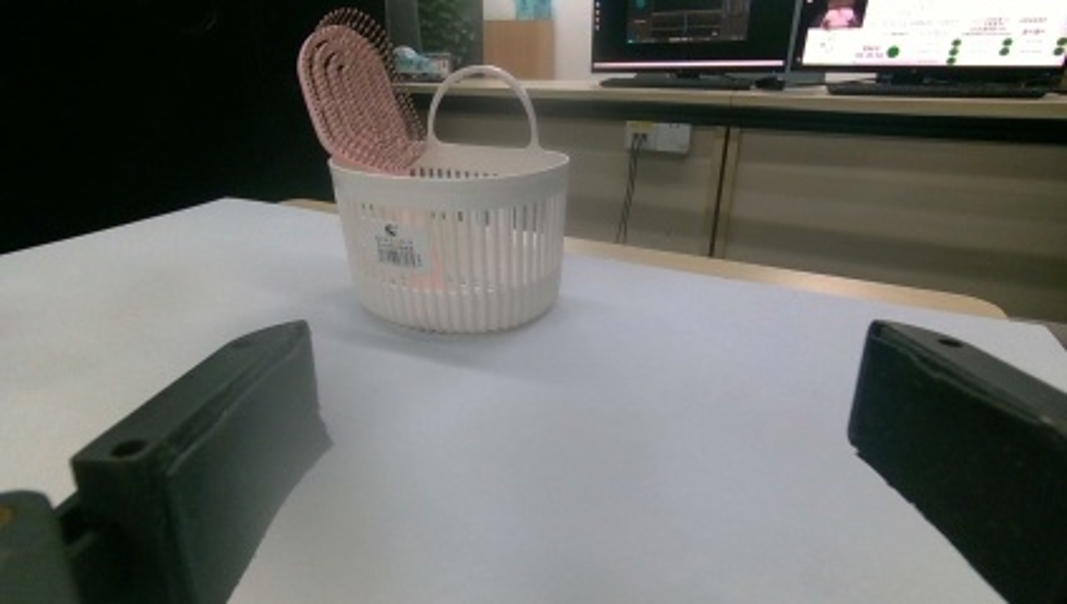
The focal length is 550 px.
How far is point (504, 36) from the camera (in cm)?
423.1
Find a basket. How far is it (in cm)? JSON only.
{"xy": [454, 227], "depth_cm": 31.0}
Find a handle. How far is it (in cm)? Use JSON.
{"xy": [486, 69], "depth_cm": 37.7}
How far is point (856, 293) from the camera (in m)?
0.463
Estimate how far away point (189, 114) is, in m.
1.149
